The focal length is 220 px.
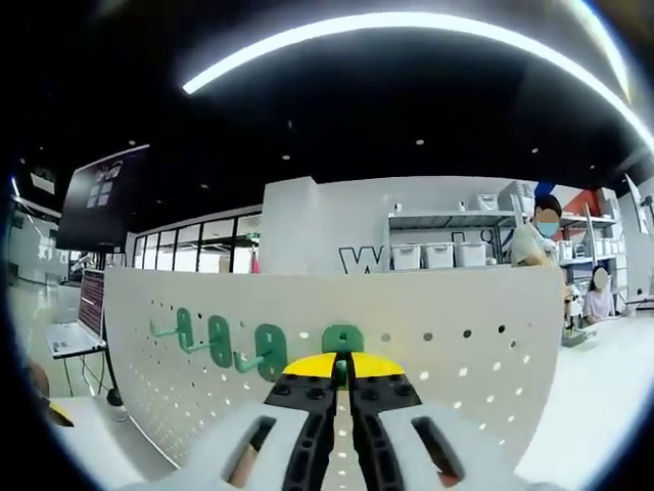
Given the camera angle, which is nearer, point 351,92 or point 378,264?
point 351,92

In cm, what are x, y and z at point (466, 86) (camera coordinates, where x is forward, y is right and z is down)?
(134.1, 122.8, -157.6)

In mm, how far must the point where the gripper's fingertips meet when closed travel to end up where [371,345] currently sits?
11

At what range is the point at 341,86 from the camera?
1.624 metres

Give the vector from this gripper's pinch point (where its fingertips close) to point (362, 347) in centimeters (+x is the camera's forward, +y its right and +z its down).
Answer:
(-0.7, 0.3, 0.3)

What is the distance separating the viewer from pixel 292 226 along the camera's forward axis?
273.4 centimetres

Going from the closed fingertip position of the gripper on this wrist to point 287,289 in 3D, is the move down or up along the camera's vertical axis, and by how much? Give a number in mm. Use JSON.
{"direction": "up", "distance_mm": 29}

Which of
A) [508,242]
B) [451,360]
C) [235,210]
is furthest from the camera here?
[235,210]

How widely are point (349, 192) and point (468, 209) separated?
157.6cm

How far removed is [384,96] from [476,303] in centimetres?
224.3

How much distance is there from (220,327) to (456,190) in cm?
295.1

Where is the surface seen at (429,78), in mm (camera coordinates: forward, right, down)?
(1375, 836, -1581)

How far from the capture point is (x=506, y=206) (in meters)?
1.976

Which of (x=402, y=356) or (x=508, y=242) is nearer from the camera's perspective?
(x=402, y=356)

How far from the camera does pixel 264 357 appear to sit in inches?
5.32

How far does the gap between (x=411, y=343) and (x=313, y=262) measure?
2.656 m

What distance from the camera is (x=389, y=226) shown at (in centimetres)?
231.7

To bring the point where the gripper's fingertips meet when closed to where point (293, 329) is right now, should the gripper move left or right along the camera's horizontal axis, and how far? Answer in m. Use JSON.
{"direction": "left", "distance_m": 0.041}

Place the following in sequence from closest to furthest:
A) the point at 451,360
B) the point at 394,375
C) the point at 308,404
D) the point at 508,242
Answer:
the point at 308,404, the point at 394,375, the point at 451,360, the point at 508,242

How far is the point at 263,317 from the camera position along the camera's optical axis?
0.140 metres

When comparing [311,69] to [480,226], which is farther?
[480,226]

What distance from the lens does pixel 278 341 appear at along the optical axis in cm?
13.5

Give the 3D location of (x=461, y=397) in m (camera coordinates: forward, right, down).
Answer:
(0.100, 0.081, 0.096)

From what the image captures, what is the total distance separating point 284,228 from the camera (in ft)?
9.039

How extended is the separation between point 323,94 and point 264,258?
2.107m

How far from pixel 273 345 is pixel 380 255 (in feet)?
8.285

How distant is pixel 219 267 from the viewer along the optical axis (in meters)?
3.729
